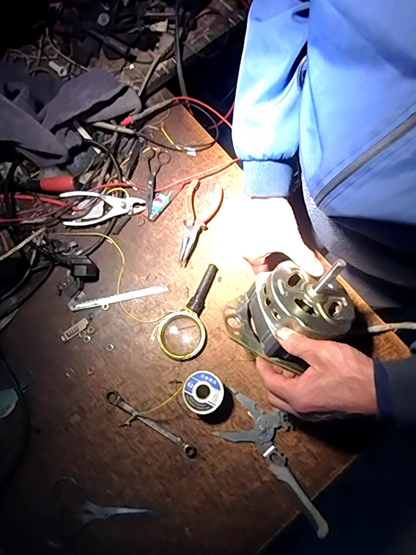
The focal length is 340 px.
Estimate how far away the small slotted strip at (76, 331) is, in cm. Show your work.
Edges: (61, 340), (89, 320)
True size parallel to the image plane ≈ 5.0 cm
Apparent size = √((89 - 61)² + (340 - 320)²) = 34 px
Depth = focal length · true size / apparent size = 340 · 5.0 / 34 = 50.0 cm
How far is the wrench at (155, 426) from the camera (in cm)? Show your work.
Edges: (106, 395), (194, 458)
True size parallel to the image plane ≈ 14.7 cm
Apparent size = √((194 - 106)² + (458 - 395)²) = 108 px
Depth = focal length · true size / apparent size = 340 · 14.7 / 108 = 46.3 cm
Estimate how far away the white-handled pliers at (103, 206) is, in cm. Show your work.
Edges: (64, 220), (140, 213)
True size parallel to the image plane ≈ 12.1 cm
Apparent size = √((140 - 64)² + (220 - 213)²) = 76 px
Depth = focal length · true size / apparent size = 340 · 12.1 / 76 = 54.1 cm
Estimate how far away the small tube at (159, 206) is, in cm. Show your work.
Edges: (160, 192), (154, 221)
True size parallel to the image plane ≈ 4.8 cm
Apparent size = √((160 - 154)² + (221 - 192)²) = 30 px
Depth = focal length · true size / apparent size = 340 · 4.8 / 30 = 54.4 cm
